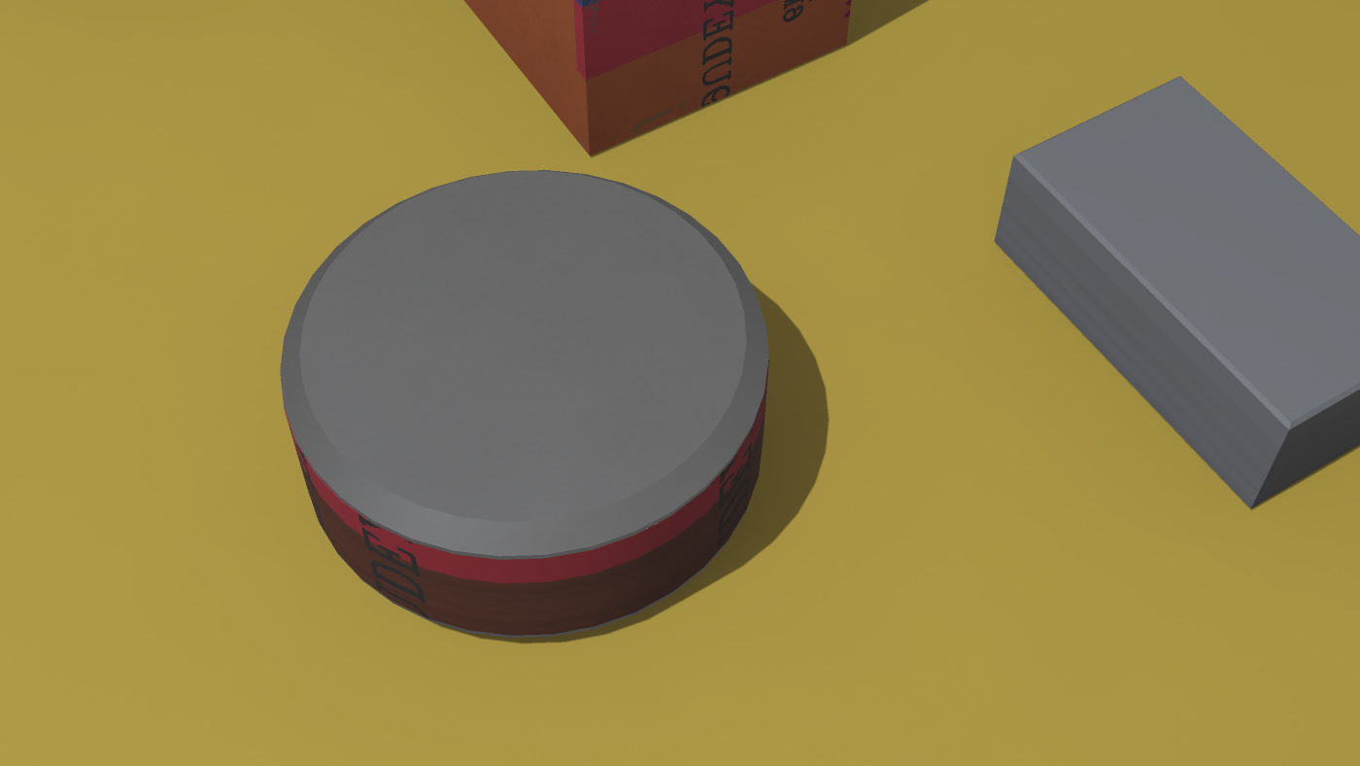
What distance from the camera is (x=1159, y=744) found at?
300mm

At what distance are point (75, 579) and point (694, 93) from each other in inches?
6.39

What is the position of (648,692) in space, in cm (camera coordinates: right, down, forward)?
(-0.5, 5.3, 30.5)

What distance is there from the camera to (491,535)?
0.935 ft

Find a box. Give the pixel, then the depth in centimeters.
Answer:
(1199, 281), 32.6 centimeters

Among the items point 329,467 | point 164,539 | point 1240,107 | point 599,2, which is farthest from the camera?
point 1240,107

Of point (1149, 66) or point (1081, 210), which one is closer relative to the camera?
point (1081, 210)

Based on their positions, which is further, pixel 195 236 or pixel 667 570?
pixel 195 236

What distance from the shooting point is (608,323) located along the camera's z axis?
30.9cm

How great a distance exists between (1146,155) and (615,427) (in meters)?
0.12

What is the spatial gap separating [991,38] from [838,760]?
182 mm

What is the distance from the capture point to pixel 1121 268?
0.33 metres

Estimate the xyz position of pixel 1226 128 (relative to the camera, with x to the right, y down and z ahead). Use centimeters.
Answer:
(10.8, -5.0, 35.0)

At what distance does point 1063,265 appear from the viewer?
1.140 feet

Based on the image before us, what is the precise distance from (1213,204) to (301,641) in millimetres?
187

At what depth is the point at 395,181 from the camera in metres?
0.38

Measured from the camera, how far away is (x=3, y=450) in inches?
13.17

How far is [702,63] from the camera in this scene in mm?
379
